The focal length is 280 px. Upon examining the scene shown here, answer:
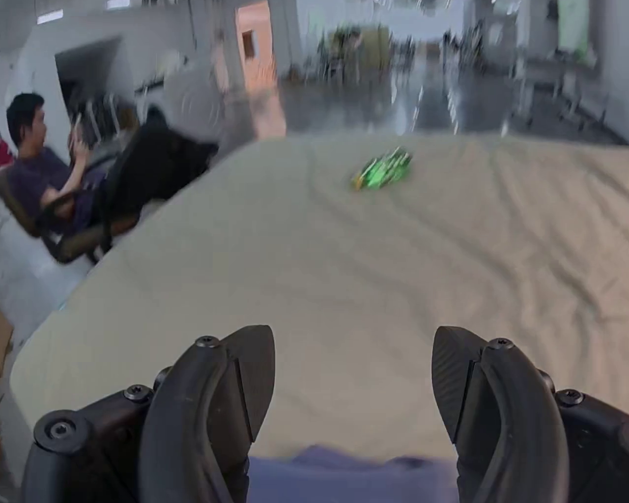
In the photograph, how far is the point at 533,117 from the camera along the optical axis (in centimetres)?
224.0

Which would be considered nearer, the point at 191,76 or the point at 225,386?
the point at 225,386

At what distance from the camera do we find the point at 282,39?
5.427 metres

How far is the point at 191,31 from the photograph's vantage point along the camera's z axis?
519.2 cm

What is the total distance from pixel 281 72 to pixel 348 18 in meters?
2.124

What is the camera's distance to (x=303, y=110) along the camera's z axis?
365.6cm

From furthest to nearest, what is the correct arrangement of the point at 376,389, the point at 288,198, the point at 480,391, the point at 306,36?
the point at 306,36
the point at 288,198
the point at 376,389
the point at 480,391

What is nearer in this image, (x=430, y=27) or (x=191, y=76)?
(x=191, y=76)

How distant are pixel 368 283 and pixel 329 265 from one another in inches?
2.87

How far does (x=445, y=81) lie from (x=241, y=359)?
568.5 cm

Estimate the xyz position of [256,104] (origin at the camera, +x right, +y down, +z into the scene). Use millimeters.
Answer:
(-1143, -2631, 4603)

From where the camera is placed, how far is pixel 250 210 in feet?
2.003

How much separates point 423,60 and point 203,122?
5.603 meters

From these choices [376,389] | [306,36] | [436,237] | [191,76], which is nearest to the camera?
[376,389]

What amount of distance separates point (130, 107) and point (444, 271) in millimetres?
7225

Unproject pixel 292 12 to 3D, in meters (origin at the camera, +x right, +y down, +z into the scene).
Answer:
(-0.736, -5.535, 4.948)

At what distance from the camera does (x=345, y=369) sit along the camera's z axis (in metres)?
0.303

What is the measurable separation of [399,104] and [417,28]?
3.622 m

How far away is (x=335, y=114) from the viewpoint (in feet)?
10.448

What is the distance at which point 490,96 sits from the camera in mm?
3142

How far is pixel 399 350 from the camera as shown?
30.6 centimetres

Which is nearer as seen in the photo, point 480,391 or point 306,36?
point 480,391

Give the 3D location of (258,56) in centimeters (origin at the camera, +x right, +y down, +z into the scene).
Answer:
(-157.1, -477.8, 578.4)
